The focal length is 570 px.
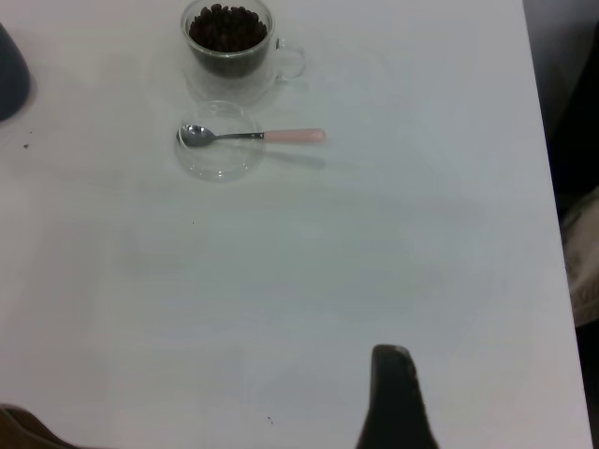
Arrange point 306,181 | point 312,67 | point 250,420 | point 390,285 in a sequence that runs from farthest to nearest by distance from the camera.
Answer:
1. point 312,67
2. point 306,181
3. point 390,285
4. point 250,420

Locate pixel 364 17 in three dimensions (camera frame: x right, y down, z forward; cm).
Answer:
(8.1, -24.6, 66.2)

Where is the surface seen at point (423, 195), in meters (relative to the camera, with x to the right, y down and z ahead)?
(0.124, -0.033, 0.547)

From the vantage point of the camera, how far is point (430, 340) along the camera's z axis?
0.48 m

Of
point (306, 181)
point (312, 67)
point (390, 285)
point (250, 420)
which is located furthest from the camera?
point (312, 67)

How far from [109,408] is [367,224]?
268 mm

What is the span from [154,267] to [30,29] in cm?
33.1

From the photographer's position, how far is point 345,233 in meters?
0.52

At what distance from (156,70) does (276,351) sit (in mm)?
332

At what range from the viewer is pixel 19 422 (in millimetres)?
432

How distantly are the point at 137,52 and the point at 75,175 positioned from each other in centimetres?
16.5

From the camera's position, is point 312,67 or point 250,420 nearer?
point 250,420

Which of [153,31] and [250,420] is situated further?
[153,31]

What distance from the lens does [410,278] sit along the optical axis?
504 mm

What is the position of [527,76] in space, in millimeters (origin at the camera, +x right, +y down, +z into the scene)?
(254, -168, 627)

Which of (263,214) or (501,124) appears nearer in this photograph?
(263,214)

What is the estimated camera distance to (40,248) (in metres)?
0.50

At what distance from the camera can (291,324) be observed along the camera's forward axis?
18.84 inches

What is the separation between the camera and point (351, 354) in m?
0.47

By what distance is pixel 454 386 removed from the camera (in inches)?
18.06

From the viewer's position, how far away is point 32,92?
0.59m

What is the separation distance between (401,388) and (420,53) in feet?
1.94

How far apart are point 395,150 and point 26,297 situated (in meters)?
0.36
